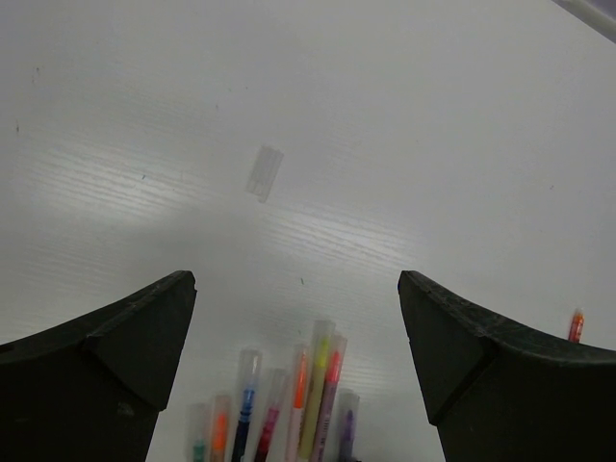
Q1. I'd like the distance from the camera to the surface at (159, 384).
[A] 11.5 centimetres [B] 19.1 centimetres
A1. [A]

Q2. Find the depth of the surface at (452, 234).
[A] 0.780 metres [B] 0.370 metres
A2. [B]

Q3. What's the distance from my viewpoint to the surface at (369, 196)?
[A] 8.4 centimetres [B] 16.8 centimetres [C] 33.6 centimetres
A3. [C]

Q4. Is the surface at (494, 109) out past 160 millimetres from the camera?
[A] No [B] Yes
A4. [B]

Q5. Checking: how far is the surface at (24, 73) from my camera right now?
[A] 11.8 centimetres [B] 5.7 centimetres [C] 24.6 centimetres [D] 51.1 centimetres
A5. [C]

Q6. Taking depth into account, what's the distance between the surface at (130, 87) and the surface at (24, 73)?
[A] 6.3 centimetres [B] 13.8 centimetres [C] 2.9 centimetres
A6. [A]

